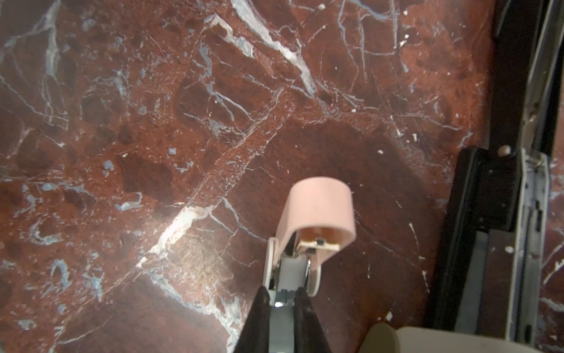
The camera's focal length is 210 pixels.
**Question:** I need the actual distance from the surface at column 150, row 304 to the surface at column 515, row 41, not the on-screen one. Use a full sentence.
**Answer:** The real-world distance between the surface at column 150, row 304 and the surface at column 515, row 41 is approximately 26.7 cm.

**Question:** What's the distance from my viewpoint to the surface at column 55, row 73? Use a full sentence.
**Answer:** Seen from the camera, the surface at column 55, row 73 lies at a depth of 12.5 cm.

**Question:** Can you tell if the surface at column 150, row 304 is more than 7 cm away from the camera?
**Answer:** yes

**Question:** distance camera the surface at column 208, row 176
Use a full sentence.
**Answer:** The surface at column 208, row 176 has a depth from the camera of 12.9 cm.

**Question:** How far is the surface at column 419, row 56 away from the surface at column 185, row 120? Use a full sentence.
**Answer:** The distance separating the surface at column 419, row 56 and the surface at column 185, row 120 is roughly 16.1 cm.

